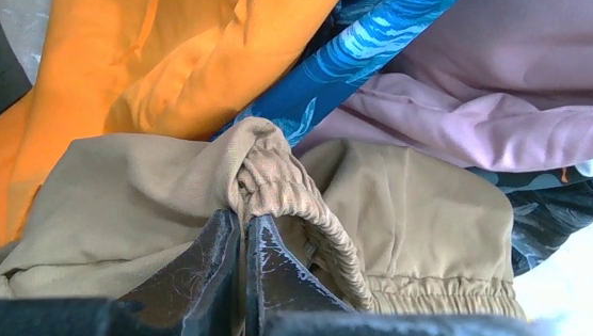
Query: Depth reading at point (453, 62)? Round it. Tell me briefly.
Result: Approximately 28 cm.
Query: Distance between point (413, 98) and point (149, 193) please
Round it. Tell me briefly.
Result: Just about 20 cm.
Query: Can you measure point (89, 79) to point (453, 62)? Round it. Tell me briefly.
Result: Roughly 23 cm in a straight line.
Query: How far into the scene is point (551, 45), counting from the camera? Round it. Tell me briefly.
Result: Looks like 23 cm.
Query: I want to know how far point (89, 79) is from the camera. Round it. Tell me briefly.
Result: It's roughly 29 cm from the lens.
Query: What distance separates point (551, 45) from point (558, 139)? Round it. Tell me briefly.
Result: 5 cm
